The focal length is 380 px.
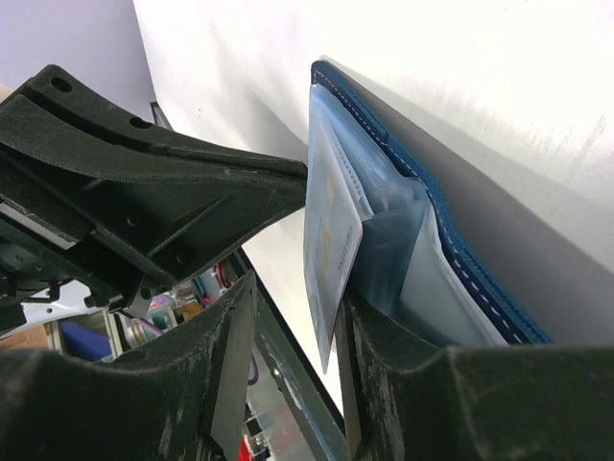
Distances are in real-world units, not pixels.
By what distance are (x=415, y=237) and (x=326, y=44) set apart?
0.081 metres

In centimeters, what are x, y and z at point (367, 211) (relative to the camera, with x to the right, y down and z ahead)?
(1.6, -0.6, 10.1)

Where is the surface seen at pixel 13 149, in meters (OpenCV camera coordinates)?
(-0.112, -0.031, 0.141)

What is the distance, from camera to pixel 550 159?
79 millimetres

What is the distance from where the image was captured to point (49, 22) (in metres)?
0.486

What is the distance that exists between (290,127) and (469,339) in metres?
0.133

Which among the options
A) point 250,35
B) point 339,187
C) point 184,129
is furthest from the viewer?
point 184,129

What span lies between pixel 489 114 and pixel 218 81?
0.224 meters

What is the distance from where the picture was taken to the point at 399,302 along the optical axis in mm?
119

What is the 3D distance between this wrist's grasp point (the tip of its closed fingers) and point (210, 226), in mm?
54

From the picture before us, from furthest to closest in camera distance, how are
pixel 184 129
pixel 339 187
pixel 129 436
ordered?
1. pixel 184 129
2. pixel 339 187
3. pixel 129 436

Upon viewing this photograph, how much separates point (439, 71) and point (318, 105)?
0.148 ft

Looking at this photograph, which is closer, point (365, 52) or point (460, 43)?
point (460, 43)

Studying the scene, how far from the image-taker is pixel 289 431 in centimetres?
48.3

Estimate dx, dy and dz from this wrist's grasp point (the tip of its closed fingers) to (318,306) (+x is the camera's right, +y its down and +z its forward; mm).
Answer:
(9, 10, 2)

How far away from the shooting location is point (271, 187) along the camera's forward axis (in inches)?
6.48

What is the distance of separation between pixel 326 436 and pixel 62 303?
297 millimetres

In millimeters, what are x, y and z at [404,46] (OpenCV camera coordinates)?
(27, -52, 105)

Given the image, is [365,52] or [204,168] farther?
[204,168]

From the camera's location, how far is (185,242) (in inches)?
7.13

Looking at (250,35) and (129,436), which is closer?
(129,436)

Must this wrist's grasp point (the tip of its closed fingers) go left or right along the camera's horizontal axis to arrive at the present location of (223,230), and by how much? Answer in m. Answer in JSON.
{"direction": "left", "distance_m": 0.035}

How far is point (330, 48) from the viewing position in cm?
13.6

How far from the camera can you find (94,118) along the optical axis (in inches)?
6.15

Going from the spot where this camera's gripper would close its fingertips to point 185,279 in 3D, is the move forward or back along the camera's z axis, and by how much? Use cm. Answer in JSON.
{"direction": "forward", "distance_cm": 3.7}

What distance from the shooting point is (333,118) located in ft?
0.398

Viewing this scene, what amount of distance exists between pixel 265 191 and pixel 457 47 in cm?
9.7
